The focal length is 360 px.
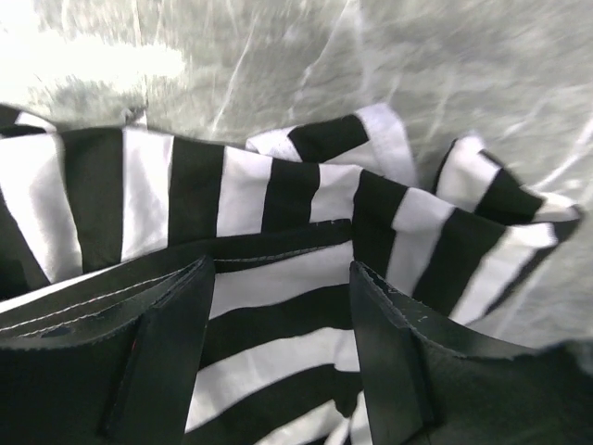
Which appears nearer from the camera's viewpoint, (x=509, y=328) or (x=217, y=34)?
(x=217, y=34)

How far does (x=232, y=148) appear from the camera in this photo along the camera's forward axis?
5.49 inches

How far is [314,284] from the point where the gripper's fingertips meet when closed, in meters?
0.024

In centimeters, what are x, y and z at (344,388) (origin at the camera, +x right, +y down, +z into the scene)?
(2.5, 8.5, 18.7)

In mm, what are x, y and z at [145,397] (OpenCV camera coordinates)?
(-35, 40, 84)

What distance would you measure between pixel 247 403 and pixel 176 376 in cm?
8.2

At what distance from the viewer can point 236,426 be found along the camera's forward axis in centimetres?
17.4

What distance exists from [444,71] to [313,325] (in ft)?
0.411

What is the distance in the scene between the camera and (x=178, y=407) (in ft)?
0.353

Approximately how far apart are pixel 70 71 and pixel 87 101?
0.034ft

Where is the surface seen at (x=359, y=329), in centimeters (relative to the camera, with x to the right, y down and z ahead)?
(2.3, 3.7, 12.8)

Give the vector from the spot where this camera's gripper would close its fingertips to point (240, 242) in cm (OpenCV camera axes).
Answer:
(-1.7, -1.0, 0.1)

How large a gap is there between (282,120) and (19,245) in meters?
0.107

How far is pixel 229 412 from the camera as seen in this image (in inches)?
6.76

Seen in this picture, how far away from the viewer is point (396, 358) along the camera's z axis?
8.1cm

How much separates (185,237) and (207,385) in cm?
7.1

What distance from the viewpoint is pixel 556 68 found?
0.508 feet

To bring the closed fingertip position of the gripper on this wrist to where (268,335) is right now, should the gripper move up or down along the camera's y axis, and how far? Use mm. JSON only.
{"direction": "down", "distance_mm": 34}

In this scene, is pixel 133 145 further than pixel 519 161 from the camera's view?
No

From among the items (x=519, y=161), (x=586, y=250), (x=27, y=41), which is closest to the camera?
(x=27, y=41)

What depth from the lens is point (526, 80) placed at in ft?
0.507

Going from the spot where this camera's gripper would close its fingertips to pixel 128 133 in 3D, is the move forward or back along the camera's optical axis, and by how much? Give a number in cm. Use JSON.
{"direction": "back", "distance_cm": 1.9}

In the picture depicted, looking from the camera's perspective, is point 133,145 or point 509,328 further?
point 509,328

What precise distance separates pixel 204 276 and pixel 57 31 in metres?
0.096

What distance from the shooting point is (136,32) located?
4.85 inches

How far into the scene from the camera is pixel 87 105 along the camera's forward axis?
0.422 ft

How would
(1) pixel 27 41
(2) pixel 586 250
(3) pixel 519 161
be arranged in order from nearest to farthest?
(1) pixel 27 41, (3) pixel 519 161, (2) pixel 586 250
